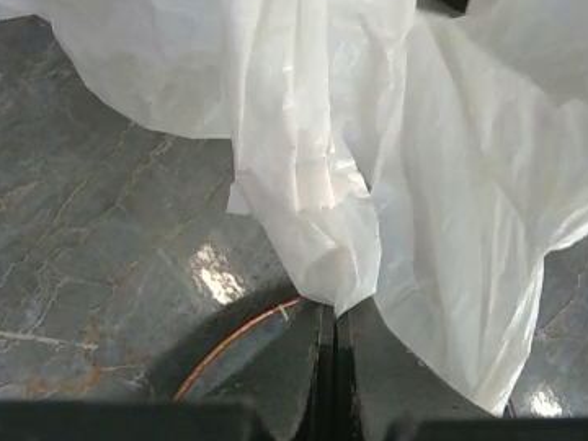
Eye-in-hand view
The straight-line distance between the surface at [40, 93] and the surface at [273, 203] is 8.0 in.
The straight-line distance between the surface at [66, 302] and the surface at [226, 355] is 2.9 in.
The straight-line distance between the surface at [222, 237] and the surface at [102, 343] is 2.9 in.
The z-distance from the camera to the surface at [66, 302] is 11.3 in.
